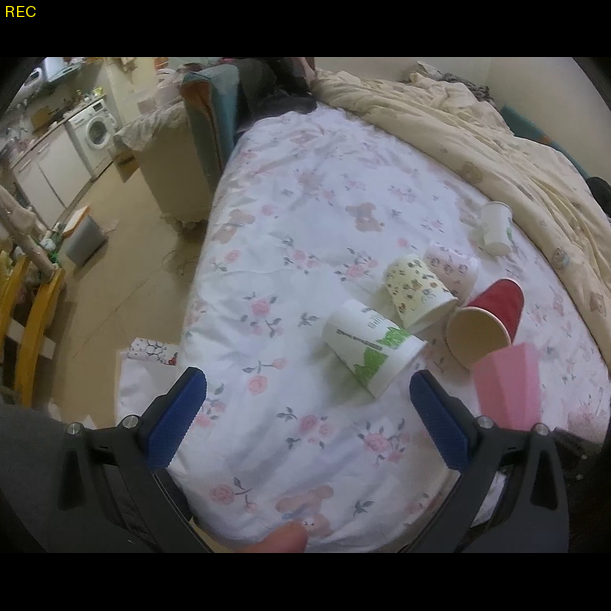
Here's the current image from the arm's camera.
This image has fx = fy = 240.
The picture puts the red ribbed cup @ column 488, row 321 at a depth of 18.9 cm.
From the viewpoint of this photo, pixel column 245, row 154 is 40.0 cm away.
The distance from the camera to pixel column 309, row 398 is 21.4 cm.
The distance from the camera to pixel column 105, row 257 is 92.8 cm.
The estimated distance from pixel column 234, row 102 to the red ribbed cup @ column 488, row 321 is 61.0 cm.
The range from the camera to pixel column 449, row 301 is 20.7 cm.
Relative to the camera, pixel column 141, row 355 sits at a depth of 53.6 cm.
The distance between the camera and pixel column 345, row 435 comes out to 19.8 cm.
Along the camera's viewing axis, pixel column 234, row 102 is 37.4 cm out.
